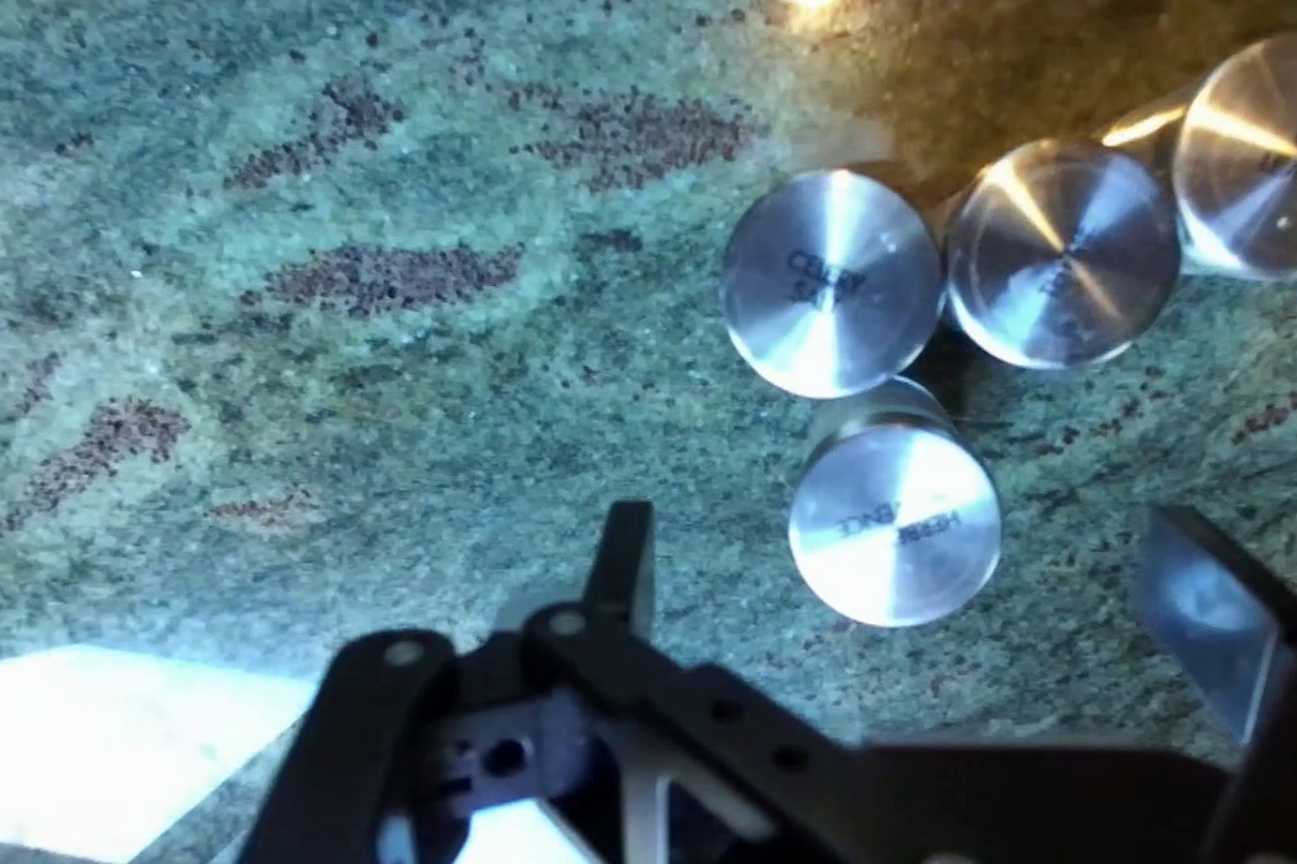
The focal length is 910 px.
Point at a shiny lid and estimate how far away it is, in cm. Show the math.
Pixel: (834, 259)
Endpoints: (735, 343), (925, 226)
Size in the image = √((925 - 735)² + (343 - 226)²) = 223 px
Real size ≈ 4.5 cm
Distance from the camera = focal length × real size / size in the image = 910 × 4.5 / 223 = 18.4 cm
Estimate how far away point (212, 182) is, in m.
0.29
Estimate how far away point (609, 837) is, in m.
0.10
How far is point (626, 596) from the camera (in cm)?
12.6
